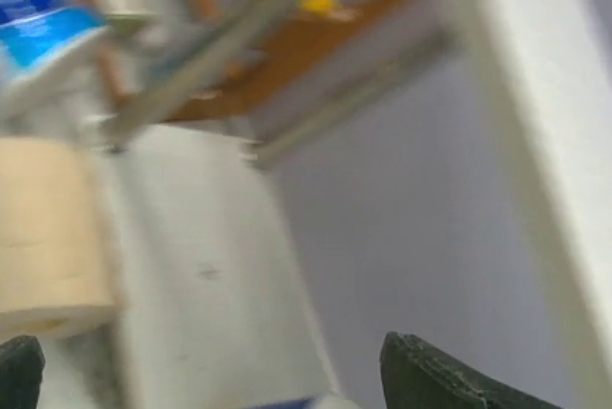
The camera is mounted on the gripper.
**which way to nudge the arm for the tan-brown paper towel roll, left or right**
My answer: left.

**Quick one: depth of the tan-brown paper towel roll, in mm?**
Somewhere near 331 millimeters.

